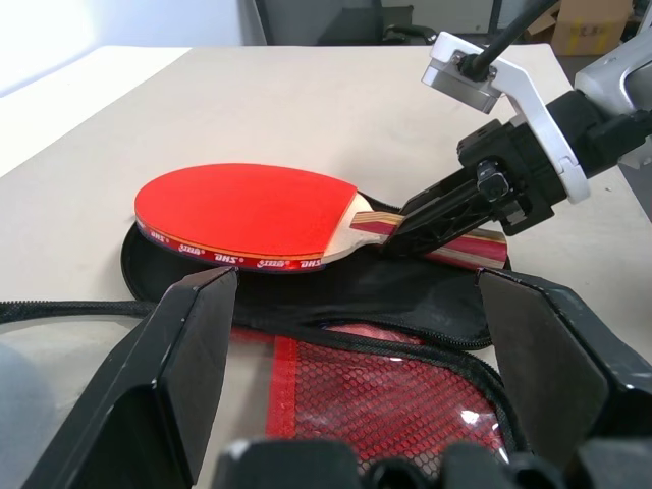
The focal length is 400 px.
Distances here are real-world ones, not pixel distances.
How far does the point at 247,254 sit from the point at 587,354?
0.575ft

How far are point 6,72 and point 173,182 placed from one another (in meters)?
0.567

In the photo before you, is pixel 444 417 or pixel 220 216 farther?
pixel 220 216

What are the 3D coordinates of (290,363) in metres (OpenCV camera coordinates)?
(-0.017, 0.057, 0.196)

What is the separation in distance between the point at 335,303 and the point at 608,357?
17.9cm

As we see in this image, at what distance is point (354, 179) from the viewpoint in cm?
35.3

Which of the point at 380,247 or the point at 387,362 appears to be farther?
the point at 380,247

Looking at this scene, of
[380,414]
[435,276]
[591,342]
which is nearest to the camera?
[591,342]

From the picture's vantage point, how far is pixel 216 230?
9.29 inches

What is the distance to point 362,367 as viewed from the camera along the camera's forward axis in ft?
0.635

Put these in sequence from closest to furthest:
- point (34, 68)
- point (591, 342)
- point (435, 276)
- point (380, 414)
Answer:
point (591, 342), point (380, 414), point (435, 276), point (34, 68)

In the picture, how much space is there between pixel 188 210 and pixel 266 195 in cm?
5.4

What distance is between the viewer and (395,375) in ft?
0.625

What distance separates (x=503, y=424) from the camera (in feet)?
0.580

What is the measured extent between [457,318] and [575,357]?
0.529 ft

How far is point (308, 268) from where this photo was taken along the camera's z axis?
22.3cm

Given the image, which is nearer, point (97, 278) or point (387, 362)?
point (387, 362)

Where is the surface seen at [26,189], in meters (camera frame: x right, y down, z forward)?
(-0.299, -0.058, 0.395)

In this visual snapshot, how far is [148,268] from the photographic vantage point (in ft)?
0.883

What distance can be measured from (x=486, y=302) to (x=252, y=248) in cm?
14.6

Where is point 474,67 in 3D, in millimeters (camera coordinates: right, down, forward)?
(70, -85, 187)

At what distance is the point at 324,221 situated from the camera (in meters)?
0.255

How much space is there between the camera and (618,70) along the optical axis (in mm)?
187
